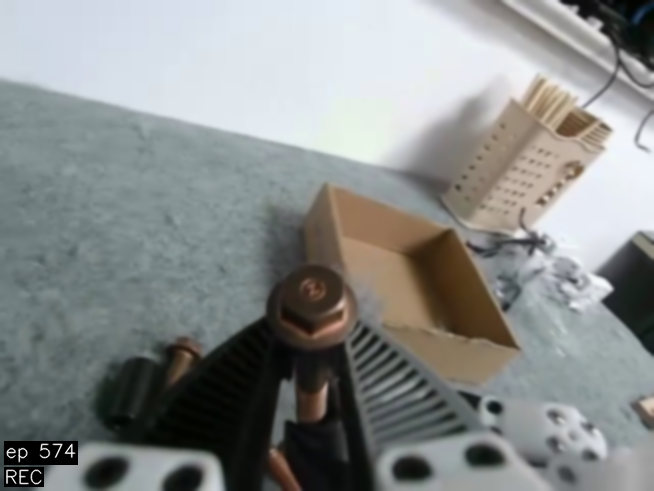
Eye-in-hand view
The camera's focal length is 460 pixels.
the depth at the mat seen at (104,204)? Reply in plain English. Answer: Estimated at 32.9 cm.
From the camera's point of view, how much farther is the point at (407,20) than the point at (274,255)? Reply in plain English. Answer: About 12.7 cm.
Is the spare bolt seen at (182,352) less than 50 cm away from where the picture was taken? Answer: yes
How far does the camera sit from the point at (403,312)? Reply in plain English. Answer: I'd estimate 39.9 cm.
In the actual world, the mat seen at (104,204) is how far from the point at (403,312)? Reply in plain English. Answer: Somewhere around 25.1 cm.
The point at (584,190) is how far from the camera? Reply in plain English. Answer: 87.3 cm or so.
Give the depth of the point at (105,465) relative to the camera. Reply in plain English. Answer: Estimated at 7.4 cm.
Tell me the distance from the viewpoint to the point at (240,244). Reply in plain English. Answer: About 36.7 cm from the camera.
